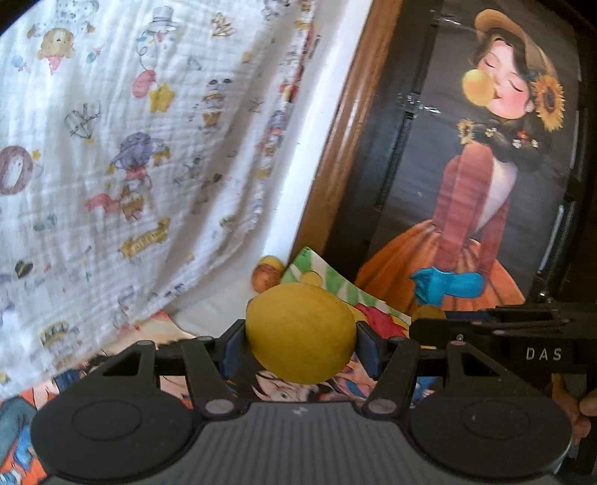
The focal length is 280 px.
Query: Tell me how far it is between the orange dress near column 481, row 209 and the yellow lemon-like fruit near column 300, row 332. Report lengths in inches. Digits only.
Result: 32.6
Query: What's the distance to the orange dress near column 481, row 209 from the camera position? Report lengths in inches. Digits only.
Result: 27.9
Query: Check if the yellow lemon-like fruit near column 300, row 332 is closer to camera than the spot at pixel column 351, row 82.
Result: Yes.
